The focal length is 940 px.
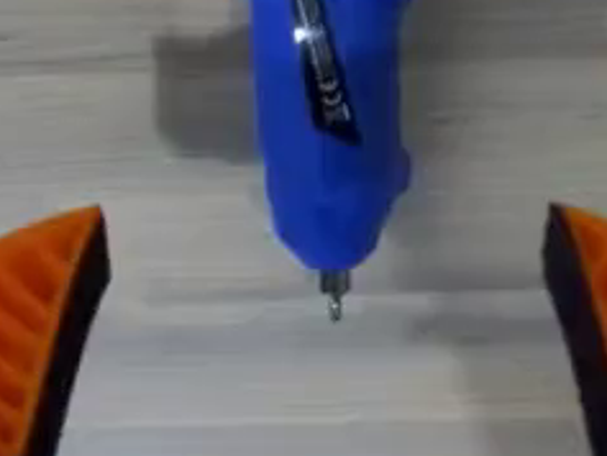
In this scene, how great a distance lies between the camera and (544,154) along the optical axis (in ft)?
1.10

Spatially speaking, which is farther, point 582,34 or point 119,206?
point 119,206

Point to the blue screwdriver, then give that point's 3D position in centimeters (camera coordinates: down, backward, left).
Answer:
(323, 39), at (-5.6, -27.7, -0.6)

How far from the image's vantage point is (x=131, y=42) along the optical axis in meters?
0.32

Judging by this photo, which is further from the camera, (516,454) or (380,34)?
(516,454)

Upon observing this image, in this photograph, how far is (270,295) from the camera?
0.36 metres

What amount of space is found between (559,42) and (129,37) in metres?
0.15

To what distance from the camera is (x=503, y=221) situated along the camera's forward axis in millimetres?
345

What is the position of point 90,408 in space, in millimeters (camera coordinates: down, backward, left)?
(72, -378, 85)

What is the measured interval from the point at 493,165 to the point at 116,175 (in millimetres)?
136

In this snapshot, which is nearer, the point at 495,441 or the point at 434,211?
the point at 434,211

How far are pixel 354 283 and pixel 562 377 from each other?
0.302 ft

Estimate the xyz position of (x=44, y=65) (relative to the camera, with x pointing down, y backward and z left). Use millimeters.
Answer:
(-57, -325, 90)

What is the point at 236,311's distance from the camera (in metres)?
0.36

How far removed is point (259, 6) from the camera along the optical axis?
0.920ft

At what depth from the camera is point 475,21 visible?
12.47 inches

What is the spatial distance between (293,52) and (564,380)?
0.18 metres

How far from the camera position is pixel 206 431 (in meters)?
0.38
